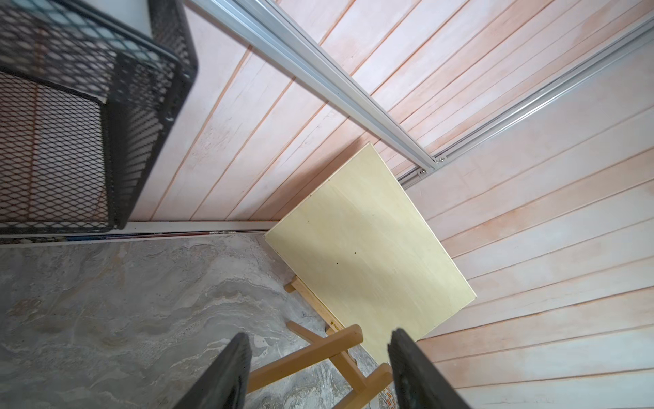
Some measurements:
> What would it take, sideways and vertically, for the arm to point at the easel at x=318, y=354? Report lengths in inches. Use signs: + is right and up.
+0, -8
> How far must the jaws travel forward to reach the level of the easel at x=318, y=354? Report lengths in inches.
5
